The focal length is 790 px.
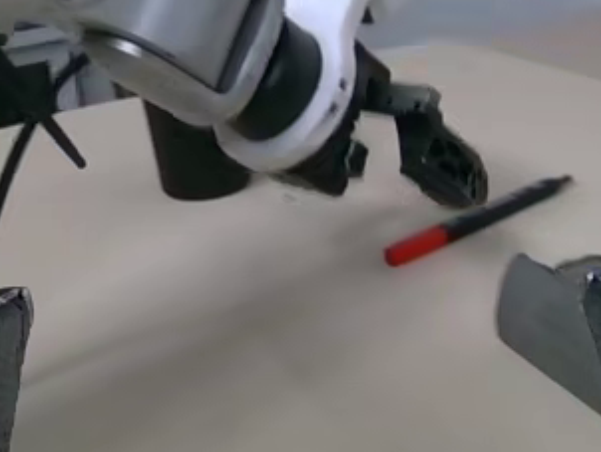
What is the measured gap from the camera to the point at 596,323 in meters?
0.103

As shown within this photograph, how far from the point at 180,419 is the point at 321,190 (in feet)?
0.367

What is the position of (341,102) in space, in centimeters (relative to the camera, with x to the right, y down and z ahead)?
(1.5, -4.5, 29.7)

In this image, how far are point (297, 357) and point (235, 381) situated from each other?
28 mm

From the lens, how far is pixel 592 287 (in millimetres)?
103

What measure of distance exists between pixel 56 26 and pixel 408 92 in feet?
0.518

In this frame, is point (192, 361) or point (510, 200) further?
point (510, 200)

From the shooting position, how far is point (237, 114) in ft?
0.938

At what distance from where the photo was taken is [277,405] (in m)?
0.292

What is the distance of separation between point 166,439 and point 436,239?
17.9 centimetres

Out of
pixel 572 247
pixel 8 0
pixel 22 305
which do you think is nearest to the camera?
pixel 22 305

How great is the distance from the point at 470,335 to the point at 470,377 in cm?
2.9

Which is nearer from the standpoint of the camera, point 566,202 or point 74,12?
point 74,12

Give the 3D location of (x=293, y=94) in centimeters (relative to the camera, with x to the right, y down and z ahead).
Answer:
(-0.3, -4.7, 29.0)

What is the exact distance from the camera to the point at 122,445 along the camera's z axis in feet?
0.906

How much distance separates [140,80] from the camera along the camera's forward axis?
0.265 metres

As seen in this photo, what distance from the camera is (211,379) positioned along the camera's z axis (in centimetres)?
31.0

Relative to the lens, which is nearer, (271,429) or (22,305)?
(22,305)

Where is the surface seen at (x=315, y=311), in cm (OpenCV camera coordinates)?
(0.6, 3.8, 35.3)

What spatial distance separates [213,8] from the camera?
0.260 metres

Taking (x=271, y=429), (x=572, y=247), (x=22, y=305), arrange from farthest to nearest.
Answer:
(x=572, y=247) → (x=271, y=429) → (x=22, y=305)

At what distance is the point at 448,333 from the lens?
32.8cm

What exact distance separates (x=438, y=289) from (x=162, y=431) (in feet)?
0.476
